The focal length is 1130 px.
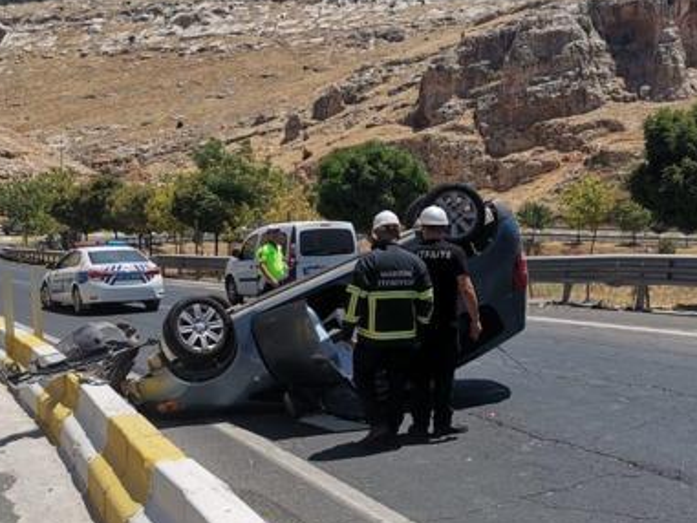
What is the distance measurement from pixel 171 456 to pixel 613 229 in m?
62.3

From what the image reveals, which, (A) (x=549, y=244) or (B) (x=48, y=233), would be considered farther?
(B) (x=48, y=233)

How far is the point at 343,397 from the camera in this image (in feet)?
30.8

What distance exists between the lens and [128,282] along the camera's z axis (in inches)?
934

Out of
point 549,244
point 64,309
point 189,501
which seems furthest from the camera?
point 549,244

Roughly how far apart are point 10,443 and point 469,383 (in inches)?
168

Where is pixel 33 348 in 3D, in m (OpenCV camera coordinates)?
(-3.00, 0.83, 10.88)

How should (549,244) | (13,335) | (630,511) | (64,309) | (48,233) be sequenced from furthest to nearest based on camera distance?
(48,233) > (549,244) > (64,309) > (13,335) > (630,511)

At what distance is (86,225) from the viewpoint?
7204cm

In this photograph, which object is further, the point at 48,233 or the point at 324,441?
the point at 48,233

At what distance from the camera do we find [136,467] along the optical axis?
226 inches

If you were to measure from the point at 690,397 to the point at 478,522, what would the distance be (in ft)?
13.3

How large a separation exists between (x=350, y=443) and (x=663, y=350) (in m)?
5.71

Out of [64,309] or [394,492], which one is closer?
[394,492]

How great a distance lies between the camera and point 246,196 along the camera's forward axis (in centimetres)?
5002

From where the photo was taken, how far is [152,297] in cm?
2406

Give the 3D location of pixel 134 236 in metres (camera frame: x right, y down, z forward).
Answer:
(-13.93, -1.59, 74.23)

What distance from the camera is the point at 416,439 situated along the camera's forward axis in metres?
8.33

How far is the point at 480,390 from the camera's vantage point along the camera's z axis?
10389mm

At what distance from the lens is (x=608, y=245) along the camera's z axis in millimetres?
53213

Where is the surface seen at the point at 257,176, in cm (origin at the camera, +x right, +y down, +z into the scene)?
(-414, -385, 5155)

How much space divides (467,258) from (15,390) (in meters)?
4.90

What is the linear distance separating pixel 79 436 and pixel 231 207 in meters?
42.4
